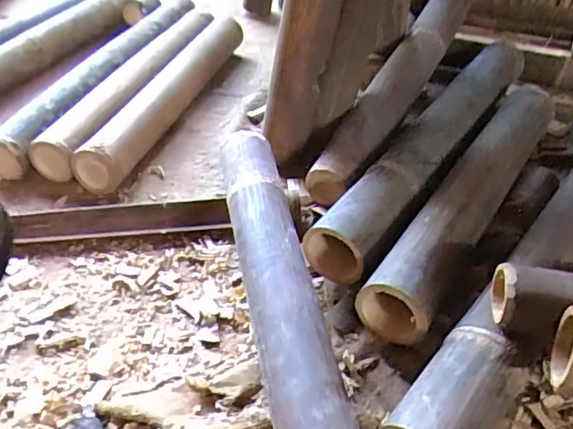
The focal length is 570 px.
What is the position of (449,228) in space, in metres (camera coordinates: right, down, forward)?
(0.182, 0.015, 0.629)

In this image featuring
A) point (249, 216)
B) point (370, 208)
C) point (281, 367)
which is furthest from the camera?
point (370, 208)

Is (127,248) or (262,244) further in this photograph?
(127,248)

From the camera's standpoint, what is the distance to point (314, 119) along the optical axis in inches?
32.31

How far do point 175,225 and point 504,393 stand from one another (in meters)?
0.443

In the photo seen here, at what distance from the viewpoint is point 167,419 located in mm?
533

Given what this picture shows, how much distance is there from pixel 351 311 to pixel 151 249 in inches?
10.53

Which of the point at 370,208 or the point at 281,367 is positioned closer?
the point at 281,367

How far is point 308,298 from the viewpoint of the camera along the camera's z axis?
0.513 meters

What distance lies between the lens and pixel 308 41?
0.735 meters

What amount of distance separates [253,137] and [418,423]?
379mm

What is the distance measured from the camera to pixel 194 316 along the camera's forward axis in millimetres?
640

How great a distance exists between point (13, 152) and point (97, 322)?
1.038ft

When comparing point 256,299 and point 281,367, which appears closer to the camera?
point 281,367

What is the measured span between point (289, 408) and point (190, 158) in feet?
1.720

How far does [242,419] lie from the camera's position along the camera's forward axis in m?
0.538

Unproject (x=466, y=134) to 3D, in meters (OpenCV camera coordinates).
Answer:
(0.256, -0.114, 0.803)

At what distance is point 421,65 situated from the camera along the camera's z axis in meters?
0.913

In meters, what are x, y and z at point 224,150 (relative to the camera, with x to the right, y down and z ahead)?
(-0.077, -0.080, 0.701)

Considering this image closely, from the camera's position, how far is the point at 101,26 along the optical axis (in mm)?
1061

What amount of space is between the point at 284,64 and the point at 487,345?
1.428 feet

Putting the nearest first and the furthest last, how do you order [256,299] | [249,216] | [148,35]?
1. [256,299]
2. [249,216]
3. [148,35]

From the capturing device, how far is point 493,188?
0.699 metres
